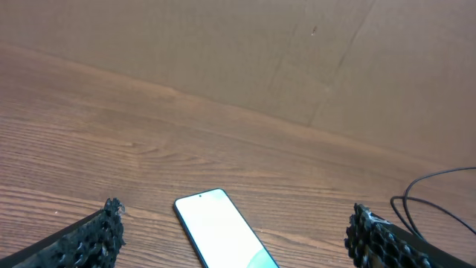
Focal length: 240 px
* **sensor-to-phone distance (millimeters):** 273
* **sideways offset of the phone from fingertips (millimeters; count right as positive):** -11
